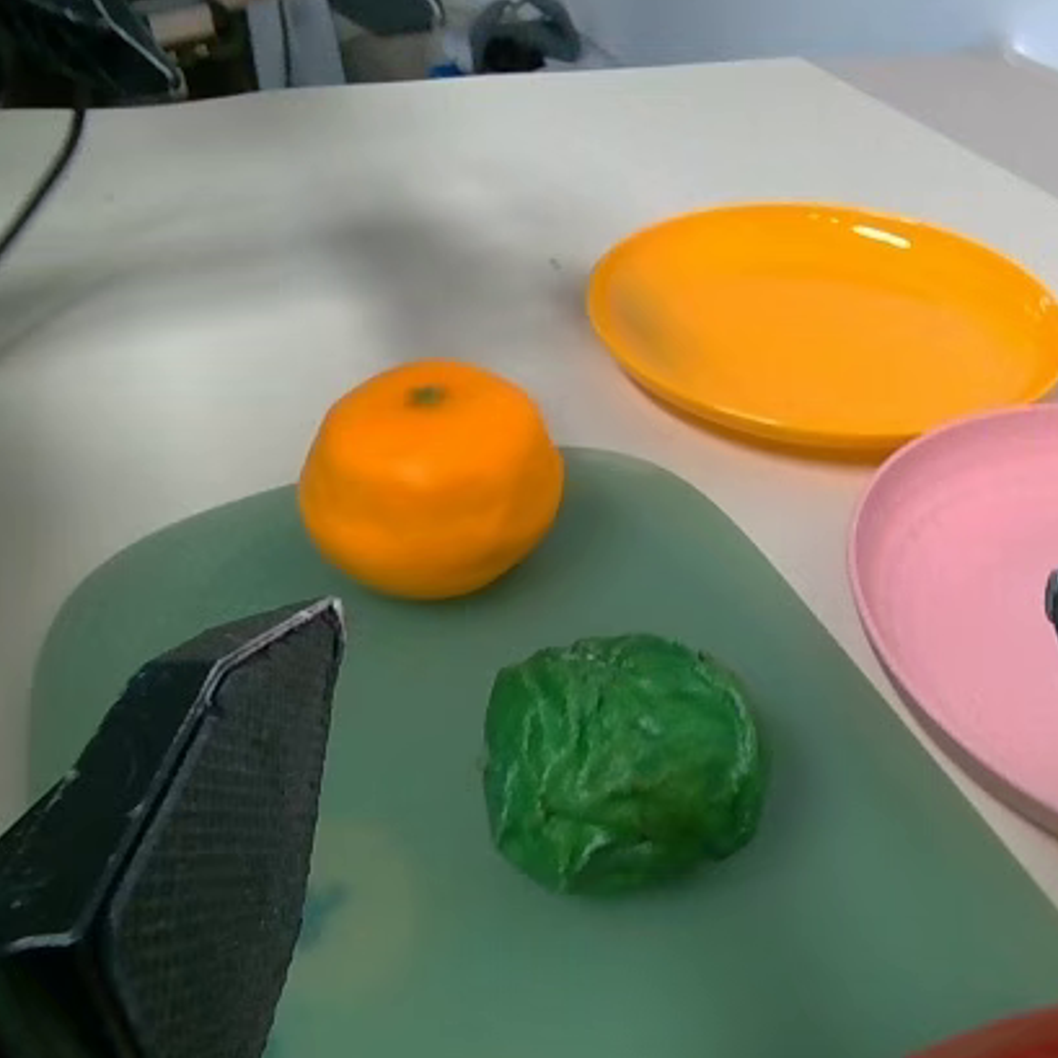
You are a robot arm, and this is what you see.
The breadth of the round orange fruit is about 67 millimetres.
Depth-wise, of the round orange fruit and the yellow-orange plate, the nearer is the round orange fruit.
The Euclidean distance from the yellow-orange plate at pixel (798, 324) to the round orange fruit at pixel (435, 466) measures 231 millimetres.
